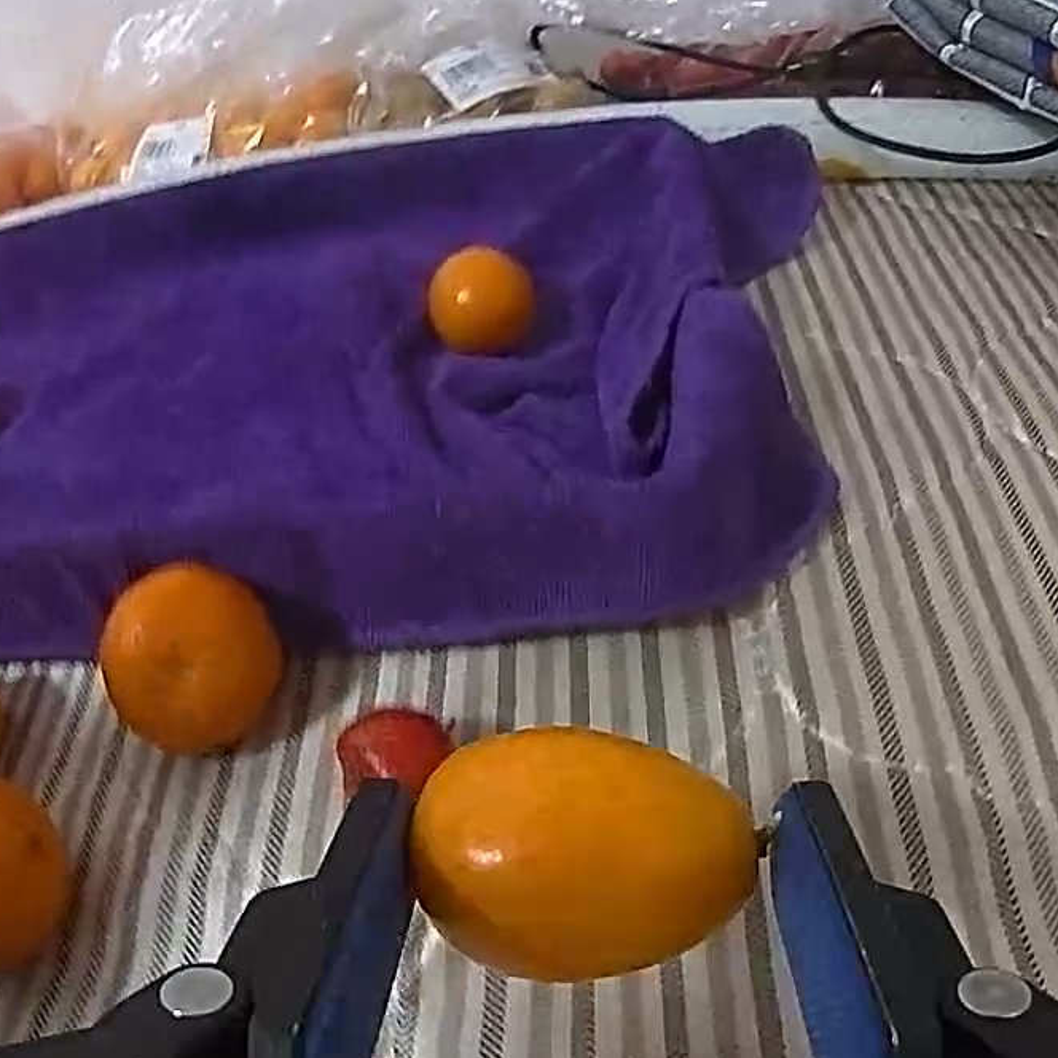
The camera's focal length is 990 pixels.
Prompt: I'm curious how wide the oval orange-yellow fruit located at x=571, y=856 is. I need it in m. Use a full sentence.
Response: Edge to edge, the oval orange-yellow fruit located at x=571, y=856 spans 0.040 metres.

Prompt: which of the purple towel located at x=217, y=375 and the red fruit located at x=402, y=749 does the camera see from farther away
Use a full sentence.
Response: Comparing the red fruit located at x=402, y=749 and the purple towel located at x=217, y=375, the more distant object is the purple towel.

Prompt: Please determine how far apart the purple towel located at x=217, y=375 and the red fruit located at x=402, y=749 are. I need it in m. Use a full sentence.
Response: The distance from the purple towel located at x=217, y=375 to the red fruit located at x=402, y=749 is 0.179 metres.

